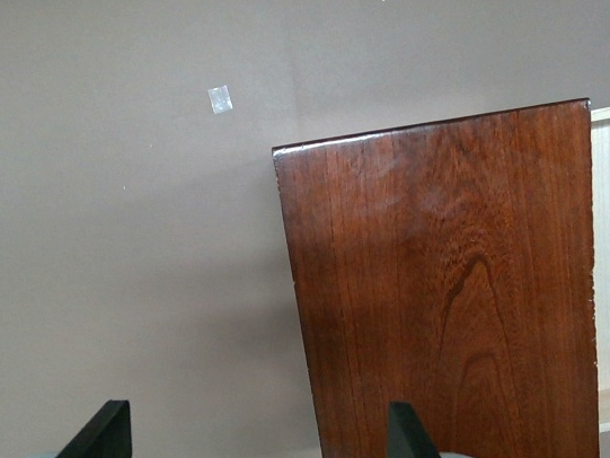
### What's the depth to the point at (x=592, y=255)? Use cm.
37.5 cm

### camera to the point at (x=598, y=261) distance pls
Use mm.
475 mm

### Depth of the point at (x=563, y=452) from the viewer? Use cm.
40.3 cm

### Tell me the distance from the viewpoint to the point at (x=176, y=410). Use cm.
59.4 cm

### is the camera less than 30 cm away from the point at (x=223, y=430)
no

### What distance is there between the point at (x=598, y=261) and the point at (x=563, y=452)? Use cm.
20.1 cm

